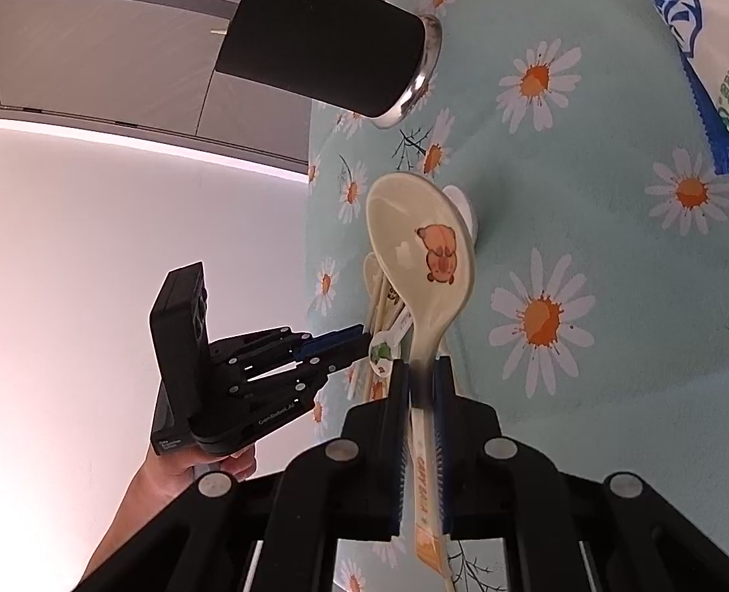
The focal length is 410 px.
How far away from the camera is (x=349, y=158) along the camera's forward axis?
41.4cm

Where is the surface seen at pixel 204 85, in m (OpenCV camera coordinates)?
(-0.627, -0.771, 1.301)

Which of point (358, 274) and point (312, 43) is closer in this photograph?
point (312, 43)

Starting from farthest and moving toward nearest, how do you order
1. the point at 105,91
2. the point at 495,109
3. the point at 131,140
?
the point at 131,140, the point at 105,91, the point at 495,109

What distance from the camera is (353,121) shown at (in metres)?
0.423

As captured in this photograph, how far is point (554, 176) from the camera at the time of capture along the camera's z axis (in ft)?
0.577

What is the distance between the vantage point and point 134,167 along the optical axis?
1.474 m

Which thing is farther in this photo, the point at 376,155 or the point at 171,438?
the point at 376,155

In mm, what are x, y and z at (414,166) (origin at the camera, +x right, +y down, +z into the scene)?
(36, -98, 294)

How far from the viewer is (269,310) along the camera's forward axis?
1.602 m

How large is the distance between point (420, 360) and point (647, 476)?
0.339 feet

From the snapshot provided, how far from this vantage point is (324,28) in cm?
25.3

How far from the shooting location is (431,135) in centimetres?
27.8

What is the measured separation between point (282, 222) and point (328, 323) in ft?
4.688

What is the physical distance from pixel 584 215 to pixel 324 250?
315mm

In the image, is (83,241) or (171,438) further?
(83,241)

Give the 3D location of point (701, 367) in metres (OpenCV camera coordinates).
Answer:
(0.116, 0.028, 0.105)

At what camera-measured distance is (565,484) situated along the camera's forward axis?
0.214ft

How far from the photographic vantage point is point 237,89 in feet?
4.416

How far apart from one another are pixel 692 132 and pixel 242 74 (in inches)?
12.09

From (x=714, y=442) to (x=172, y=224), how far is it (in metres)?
1.704

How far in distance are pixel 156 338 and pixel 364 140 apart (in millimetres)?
273

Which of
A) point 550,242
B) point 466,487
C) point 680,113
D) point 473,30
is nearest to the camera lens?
point 466,487
